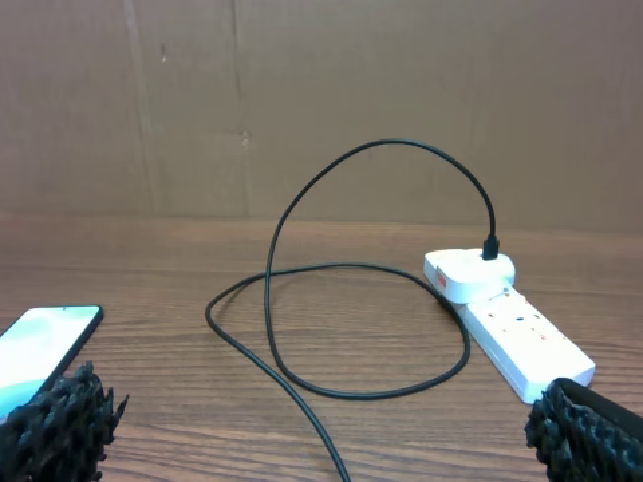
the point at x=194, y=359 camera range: 38 cm
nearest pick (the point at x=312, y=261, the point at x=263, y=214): the point at x=312, y=261
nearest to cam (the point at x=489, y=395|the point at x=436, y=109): the point at x=489, y=395
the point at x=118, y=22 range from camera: 56 cm
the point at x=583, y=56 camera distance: 51 cm
